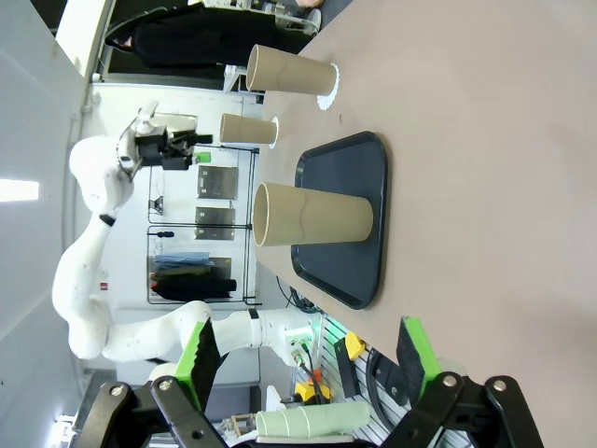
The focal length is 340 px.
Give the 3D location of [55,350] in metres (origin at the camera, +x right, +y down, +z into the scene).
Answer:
(-2.851, 1.378, 3.033)

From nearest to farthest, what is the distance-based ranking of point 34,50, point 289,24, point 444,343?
point 444,343, point 34,50, point 289,24

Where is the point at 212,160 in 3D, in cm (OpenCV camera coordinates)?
(-111.3, -90.3, 410.6)

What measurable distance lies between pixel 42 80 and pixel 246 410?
528.4cm

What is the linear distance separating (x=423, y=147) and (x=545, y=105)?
168 millimetres

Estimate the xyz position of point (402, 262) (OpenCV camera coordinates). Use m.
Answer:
(0.129, 0.039, 0.415)

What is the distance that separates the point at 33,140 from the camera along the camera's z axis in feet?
7.752

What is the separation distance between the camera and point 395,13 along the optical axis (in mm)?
415

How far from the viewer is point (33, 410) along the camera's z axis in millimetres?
2197

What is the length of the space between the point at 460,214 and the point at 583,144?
6.05 inches

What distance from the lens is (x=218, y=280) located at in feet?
13.275

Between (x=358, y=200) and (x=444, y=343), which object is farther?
(x=358, y=200)

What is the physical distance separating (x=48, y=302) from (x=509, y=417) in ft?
13.425

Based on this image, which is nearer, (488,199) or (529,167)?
(529,167)

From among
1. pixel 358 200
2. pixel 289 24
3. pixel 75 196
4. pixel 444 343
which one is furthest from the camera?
pixel 75 196

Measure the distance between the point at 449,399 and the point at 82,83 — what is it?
467.5 cm

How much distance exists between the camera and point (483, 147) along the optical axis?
293 millimetres

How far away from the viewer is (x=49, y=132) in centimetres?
271.4

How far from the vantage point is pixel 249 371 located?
15.880 feet

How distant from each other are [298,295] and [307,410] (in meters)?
0.425

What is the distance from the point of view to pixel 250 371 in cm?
484.0

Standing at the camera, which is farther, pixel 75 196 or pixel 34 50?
pixel 75 196

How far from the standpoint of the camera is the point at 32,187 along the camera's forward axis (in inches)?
97.86
